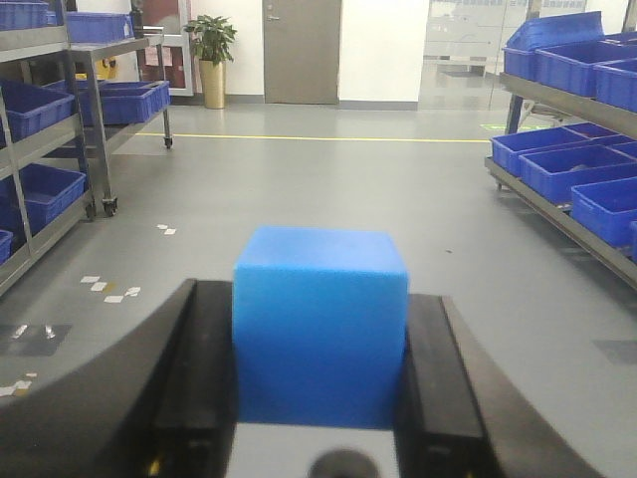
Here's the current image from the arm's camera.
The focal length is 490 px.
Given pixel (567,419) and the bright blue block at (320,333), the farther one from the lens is pixel (567,419).
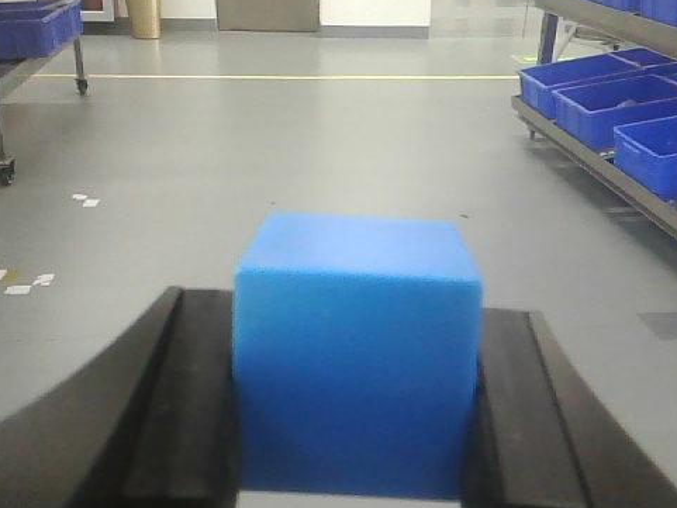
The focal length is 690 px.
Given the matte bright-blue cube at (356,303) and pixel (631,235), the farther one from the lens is pixel (631,235).
